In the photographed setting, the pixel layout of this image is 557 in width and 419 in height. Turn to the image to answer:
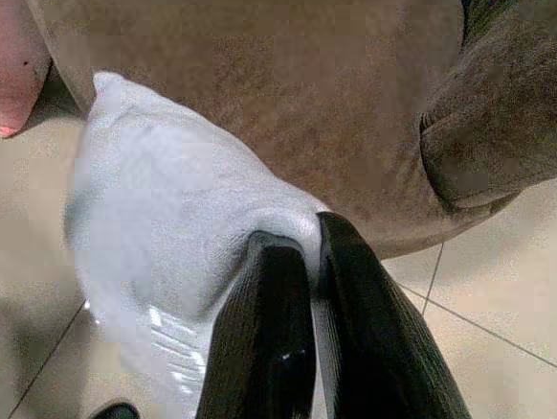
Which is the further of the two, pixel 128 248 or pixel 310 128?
pixel 310 128

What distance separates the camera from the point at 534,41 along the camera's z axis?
0.287 m

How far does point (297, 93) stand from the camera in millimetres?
371

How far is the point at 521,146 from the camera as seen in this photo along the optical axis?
0.295m

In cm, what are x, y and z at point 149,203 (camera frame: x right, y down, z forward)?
(-4.6, -0.2, 14.0)

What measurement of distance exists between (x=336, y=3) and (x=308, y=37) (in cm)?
6.2

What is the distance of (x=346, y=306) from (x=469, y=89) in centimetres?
33.4

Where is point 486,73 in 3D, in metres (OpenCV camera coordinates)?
(0.171, -0.112, 0.323)

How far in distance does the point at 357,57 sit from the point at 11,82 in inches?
21.70

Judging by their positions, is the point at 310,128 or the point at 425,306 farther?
the point at 425,306

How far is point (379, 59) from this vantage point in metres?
0.414

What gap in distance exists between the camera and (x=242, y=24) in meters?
0.369

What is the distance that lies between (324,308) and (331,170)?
0.304 metres

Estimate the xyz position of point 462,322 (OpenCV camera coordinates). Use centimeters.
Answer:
(35.9, 22.0, 77.6)

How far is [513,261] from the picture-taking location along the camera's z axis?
85.2cm

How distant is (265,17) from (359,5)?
0.115 meters

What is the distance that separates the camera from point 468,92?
0.339 m

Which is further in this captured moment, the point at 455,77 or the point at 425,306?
the point at 425,306

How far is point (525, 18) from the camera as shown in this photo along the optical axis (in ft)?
1.017

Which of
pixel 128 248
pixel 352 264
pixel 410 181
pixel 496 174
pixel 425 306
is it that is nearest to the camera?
pixel 352 264

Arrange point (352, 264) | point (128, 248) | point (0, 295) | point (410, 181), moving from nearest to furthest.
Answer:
point (352, 264)
point (128, 248)
point (410, 181)
point (0, 295)

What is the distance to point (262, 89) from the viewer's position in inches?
14.28

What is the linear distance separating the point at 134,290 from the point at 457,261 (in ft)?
2.627
